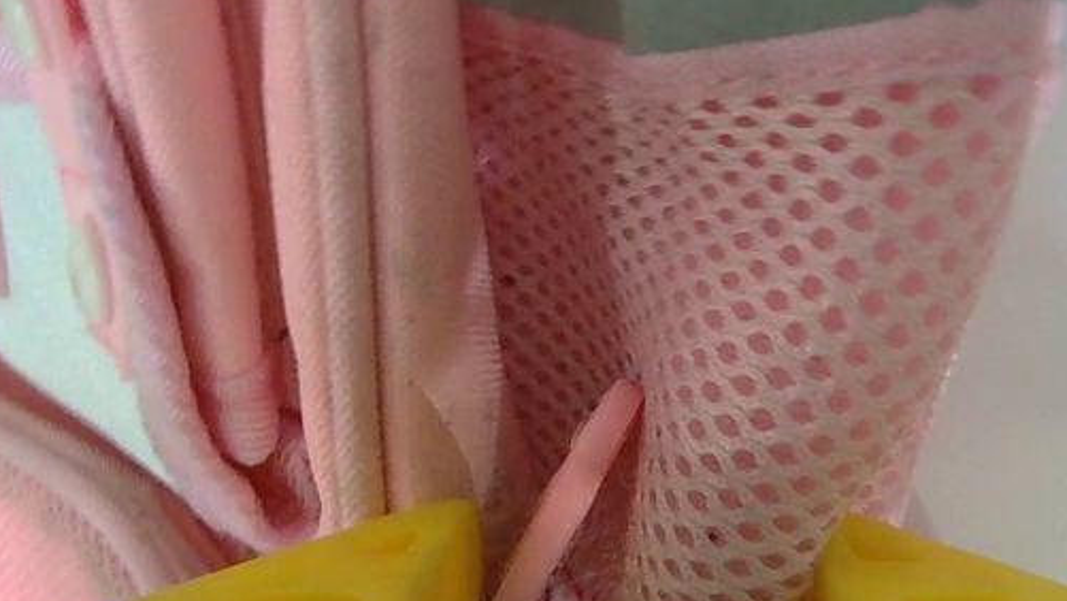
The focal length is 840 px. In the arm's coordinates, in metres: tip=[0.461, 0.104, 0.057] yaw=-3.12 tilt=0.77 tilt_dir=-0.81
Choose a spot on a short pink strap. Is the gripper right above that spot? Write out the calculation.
Short pink strap: at (571, 493)
Going straight down, the gripper lands at: (631, 548)
Gap right in the picture: about 0.007 m (measured parallel to the ground, though from here the point appears left of the landing spot)
Gap up in the picture: about 0.010 m
Picture right, in the arm's axes = (cos(yaw), sin(yaw)) = (cos(-3.12), sin(-3.12)) = (-1.000, -0.022)
Picture up, in the arm's axes = (-sin(yaw), cos(yaw)) = (0.022, -1.000)
Move = gap right * picture right + gap up * picture up = 0.007 * (-1.000, -0.022) + 0.010 * (0.022, -1.000) = (-0.007, -0.010) m
Target = tip + move = (0.461, 0.104) + (-0.007, -0.010) = (0.454, 0.094) m
Length of the move = sqrt((-0.007)^2 + (-0.010)^2) = 0.012 m
Lined up (within 0.02 m)? 0.012 < 0.02, so yes
